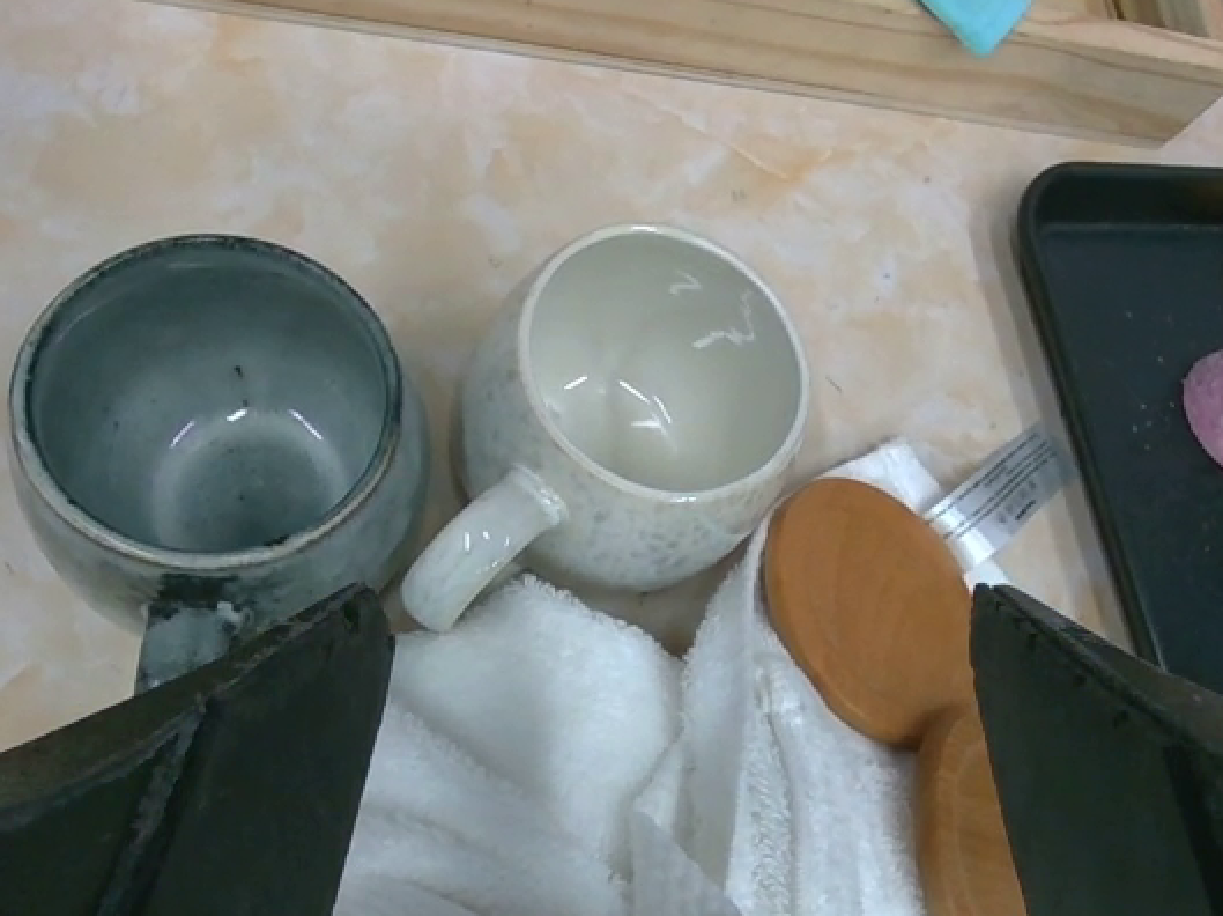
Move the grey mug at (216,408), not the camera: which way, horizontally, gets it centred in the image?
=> right
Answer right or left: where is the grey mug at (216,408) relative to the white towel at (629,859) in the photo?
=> left
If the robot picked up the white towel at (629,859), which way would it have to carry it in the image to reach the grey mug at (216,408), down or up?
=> up
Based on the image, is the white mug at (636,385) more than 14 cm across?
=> no
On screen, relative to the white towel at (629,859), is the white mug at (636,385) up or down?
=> up
